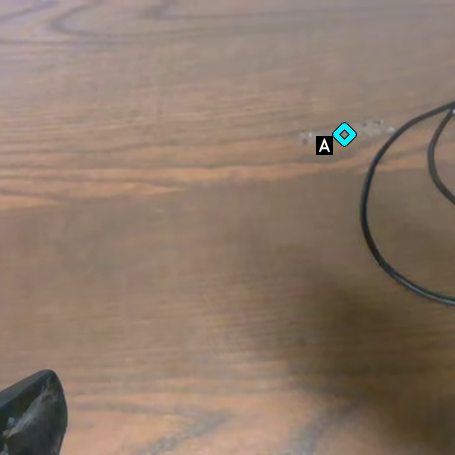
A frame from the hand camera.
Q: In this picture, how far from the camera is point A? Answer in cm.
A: 39.5
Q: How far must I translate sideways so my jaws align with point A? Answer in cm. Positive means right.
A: 4.9
